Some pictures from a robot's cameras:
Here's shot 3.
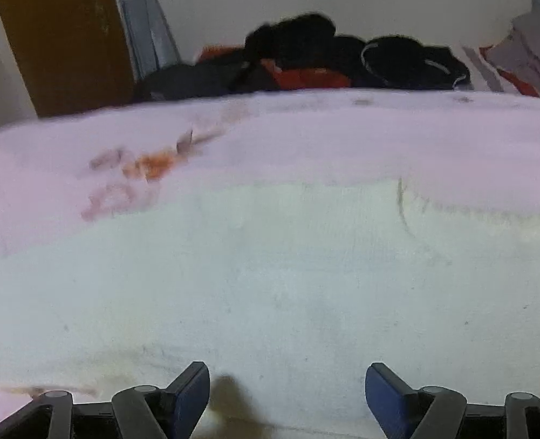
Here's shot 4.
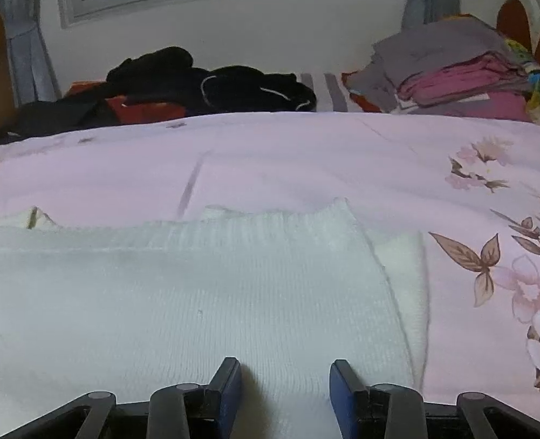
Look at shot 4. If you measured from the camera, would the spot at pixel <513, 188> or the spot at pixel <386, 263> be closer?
spot at pixel <386, 263>
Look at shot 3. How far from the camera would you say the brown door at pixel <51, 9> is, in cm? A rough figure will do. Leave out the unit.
181
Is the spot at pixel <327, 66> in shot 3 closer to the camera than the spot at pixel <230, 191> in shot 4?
No
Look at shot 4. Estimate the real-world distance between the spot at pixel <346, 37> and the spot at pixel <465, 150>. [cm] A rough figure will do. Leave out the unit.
155
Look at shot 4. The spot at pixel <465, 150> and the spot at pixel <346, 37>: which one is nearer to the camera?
spot at pixel <465, 150>
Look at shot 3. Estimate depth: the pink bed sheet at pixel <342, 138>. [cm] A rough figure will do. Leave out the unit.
32
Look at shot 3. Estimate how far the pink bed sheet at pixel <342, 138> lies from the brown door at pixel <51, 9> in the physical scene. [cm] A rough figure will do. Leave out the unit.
228
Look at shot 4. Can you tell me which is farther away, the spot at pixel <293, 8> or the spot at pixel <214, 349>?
spot at pixel <293, 8>
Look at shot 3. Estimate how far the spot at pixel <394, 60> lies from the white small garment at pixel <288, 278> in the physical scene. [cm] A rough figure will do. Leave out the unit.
102
